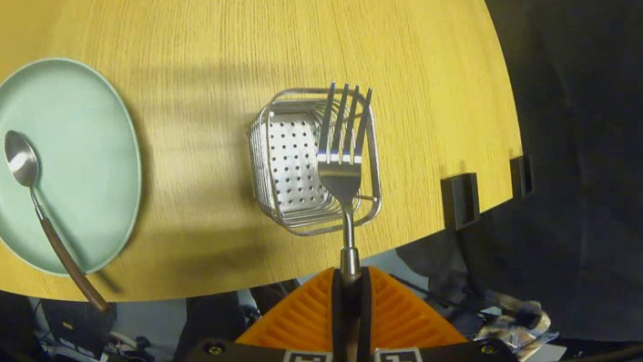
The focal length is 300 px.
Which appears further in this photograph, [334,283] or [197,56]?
[197,56]

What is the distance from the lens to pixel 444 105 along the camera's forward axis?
0.37 metres

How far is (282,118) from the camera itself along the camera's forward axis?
0.26 metres

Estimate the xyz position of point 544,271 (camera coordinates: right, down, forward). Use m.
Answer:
(0.521, 0.267, 0.541)

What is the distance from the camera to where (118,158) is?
211 mm

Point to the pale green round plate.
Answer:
[83, 126]

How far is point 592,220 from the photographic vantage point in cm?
41.3

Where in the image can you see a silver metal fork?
[341,167]

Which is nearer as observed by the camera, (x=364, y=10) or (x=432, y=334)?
(x=432, y=334)

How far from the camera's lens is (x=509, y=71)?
0.47m

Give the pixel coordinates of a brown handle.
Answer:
(63, 253)

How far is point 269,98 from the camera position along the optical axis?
27.4cm

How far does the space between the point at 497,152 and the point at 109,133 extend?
513mm

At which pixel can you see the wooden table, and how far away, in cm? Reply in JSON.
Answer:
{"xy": [274, 7], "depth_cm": 27.2}

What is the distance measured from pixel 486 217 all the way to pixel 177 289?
0.68 meters

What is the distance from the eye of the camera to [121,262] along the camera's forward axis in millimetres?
220

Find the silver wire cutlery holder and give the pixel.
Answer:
(286, 161)

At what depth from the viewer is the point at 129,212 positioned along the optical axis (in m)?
0.21

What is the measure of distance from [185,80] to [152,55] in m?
0.05

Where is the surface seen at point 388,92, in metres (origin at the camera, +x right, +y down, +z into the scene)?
(0.077, -0.118, 0.329)

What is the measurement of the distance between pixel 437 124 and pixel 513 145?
201 millimetres

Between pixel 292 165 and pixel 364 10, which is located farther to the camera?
pixel 364 10
